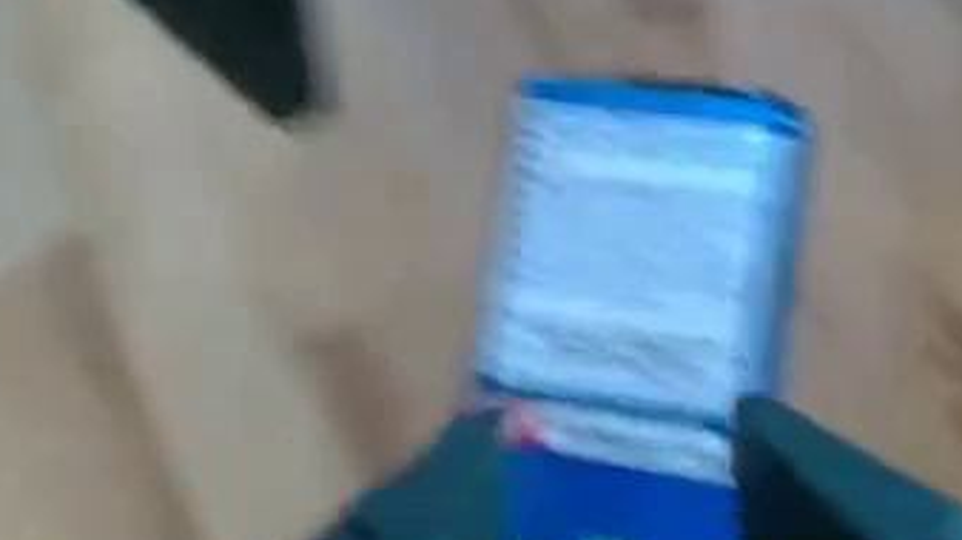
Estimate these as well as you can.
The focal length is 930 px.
Compute the depth of the blue box at x=641, y=316 in camera coordinates. A rough figure will do.
=> 5 inches
